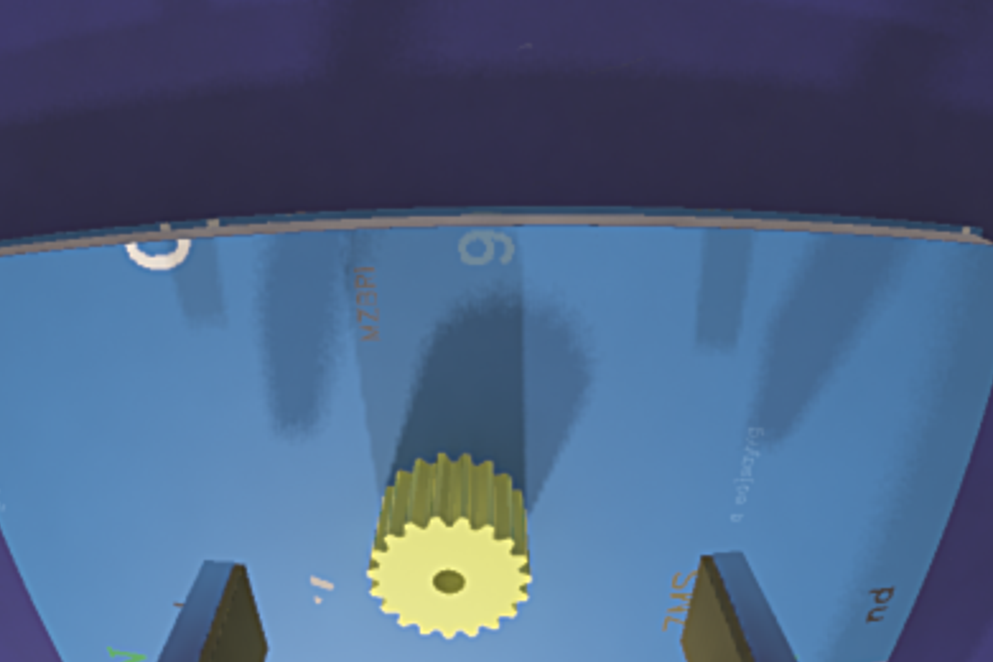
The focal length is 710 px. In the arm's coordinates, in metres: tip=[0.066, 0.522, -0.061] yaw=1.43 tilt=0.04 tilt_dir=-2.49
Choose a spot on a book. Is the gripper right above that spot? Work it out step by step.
Book: pixel (518, 370)
Going straight down, the gripper lands at: (474, 602)
Error right in the image ≈ 0.009 m
Error up in the image ≈ 0.038 m
Image right, in the arm's axes = (cos(yaw), sin(yaw)) = (cos(1.43), sin(1.43)) = (0.140, 0.990)
Image up, in the arm's axes = (-sin(yaw), cos(yaw)) = (-0.990, 0.140)
Move = error right × image right + error up × image up = 0.009 × (0.140, 0.990) + 0.038 × (-0.990, 0.140) = (-0.036, 0.014) m
New position = tip + move = (0.066, 0.522) + (-0.036, 0.014) = (0.030, 0.536) m
Length of the move = √((-0.036)² + 0.014²) = 0.039 m
Lined up (within 0.02 m)? 0.039 ≥ 0.02, so no
